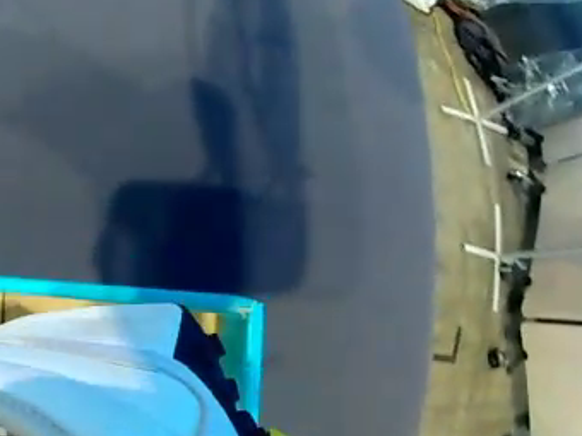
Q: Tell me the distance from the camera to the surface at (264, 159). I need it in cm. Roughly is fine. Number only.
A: 36
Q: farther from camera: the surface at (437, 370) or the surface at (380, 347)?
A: surface at (437, 370)
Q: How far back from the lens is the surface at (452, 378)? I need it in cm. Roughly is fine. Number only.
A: 125
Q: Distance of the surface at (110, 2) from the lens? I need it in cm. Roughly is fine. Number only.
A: 36
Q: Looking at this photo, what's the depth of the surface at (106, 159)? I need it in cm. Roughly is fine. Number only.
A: 31
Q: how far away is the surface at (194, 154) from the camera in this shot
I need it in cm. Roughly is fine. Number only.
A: 34
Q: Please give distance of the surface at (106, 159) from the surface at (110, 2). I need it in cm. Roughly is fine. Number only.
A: 23
